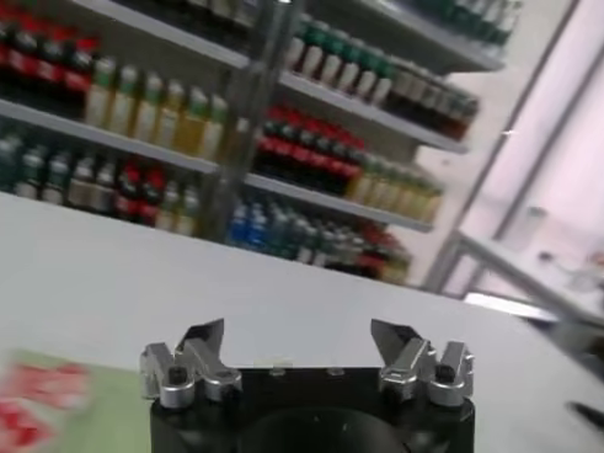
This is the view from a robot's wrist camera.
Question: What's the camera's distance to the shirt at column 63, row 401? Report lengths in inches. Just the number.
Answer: 10.5

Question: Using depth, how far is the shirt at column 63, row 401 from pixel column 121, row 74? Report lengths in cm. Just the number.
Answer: 116.8

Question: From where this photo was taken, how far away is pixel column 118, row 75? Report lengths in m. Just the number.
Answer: 1.215

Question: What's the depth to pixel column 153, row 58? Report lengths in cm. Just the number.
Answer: 145.6

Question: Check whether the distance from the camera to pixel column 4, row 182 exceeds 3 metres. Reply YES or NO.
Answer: NO

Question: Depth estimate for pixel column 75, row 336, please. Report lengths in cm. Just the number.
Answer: 32.8

